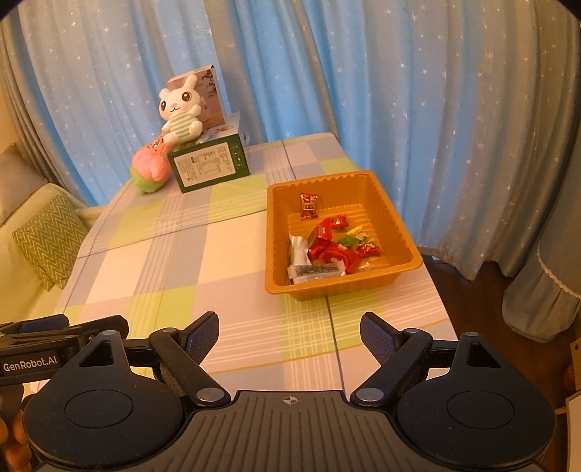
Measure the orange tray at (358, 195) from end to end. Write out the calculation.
True size ≈ 21.9 cm
Edge pixels: (266, 245), (403, 223)
Size in pixels = sqrt((403 - 266)^2 + (245 - 223)^2) = 139 px
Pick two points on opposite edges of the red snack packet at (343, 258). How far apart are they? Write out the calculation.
True size ≈ 5.8 cm
Edge pixels: (325, 248), (356, 265)
Size in pixels = sqrt((356 - 325)^2 + (265 - 248)^2) = 35 px
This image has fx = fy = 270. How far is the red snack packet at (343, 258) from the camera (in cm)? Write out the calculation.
Depth = focal length * true size / size in pixels = 270 * 5.8 / 35 = 44.7 cm
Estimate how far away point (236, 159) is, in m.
0.69
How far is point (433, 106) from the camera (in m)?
0.78
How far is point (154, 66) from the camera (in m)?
0.81
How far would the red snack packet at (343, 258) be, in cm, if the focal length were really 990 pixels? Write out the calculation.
Depth = focal length * true size / size in pixels = 990 * 5.8 / 35 = 164.1 cm
